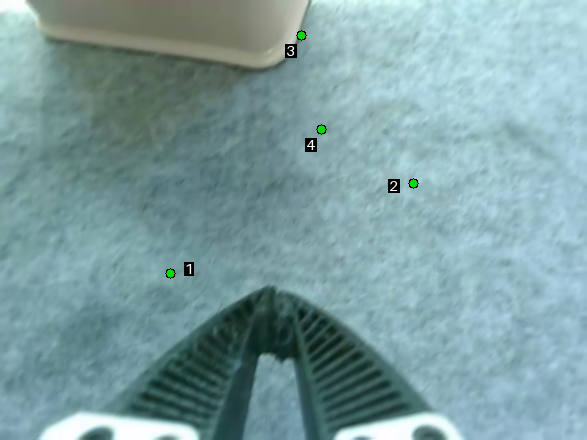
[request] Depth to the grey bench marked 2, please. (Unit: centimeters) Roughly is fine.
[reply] about 18 cm
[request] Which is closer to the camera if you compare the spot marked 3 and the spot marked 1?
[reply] the spot marked 1
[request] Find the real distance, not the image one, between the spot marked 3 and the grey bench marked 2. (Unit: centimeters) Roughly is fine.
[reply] about 10 cm
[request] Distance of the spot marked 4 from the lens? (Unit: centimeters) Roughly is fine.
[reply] about 19 cm
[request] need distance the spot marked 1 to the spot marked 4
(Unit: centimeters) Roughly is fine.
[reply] about 9 cm
